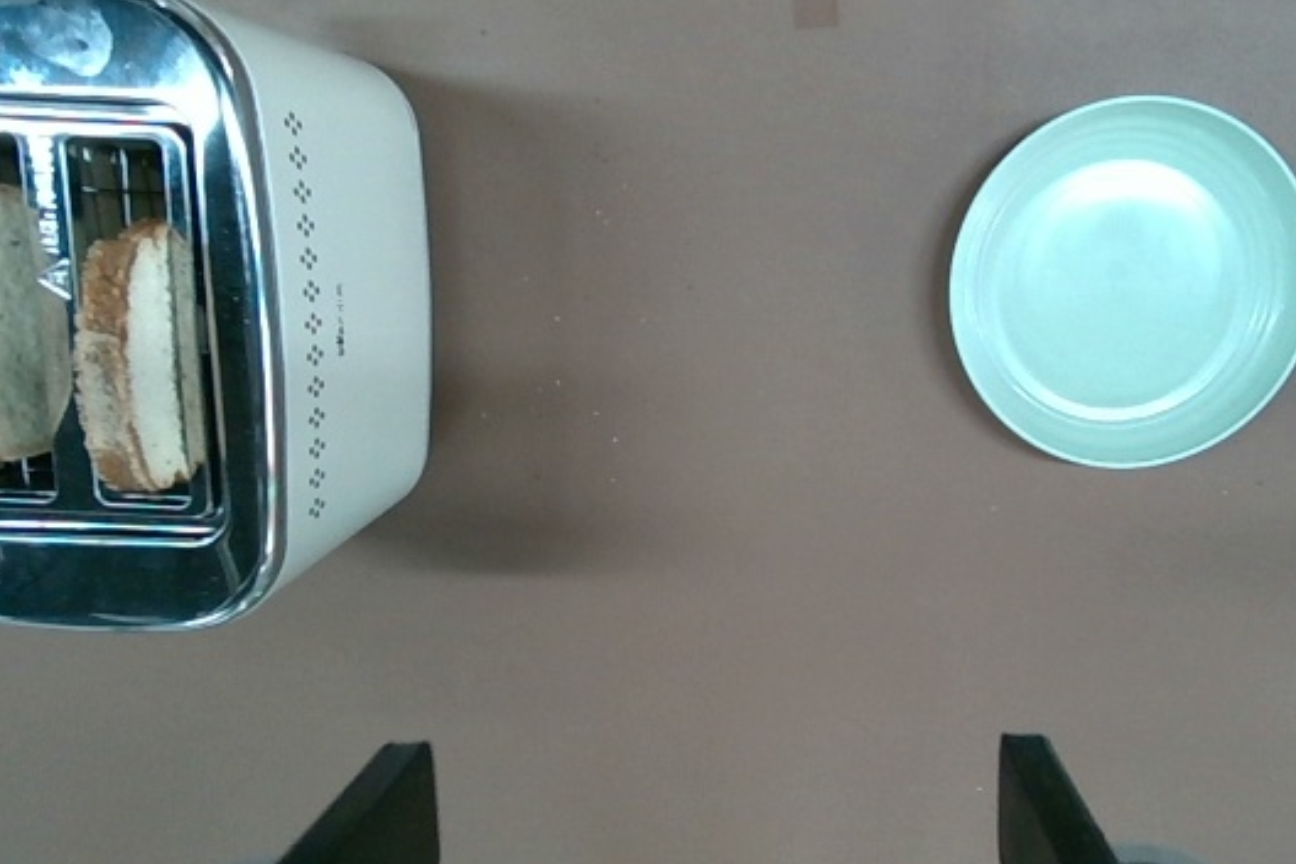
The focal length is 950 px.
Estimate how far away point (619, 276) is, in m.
0.53
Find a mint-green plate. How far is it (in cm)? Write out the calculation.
Pixel: (1137, 254)
Opposite edges: (1135, 96), (1135, 467)
Span in the image = 467 − 96 = 371 px
True span ≈ 20.0 cm
Depth = focal length × true span / span in the image = 950 × 20.0 / 371 = 51.2 cm
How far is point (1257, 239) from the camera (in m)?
0.52
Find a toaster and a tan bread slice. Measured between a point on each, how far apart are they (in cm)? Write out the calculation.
Toaster: at (141, 101), depth ≈ 33.5 cm
Tan bread slice: at (30, 354), depth ≈ 36.0 cm
Offset in the image plane ≈ 10.6 cm
Depth offset = 36.0 − 33.5 = 2.5 cm
Total distance = √(offset in the image plane² + depth offset²) = √(10.6² + 2.5²) = 10.9 cm
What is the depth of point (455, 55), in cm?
50.7
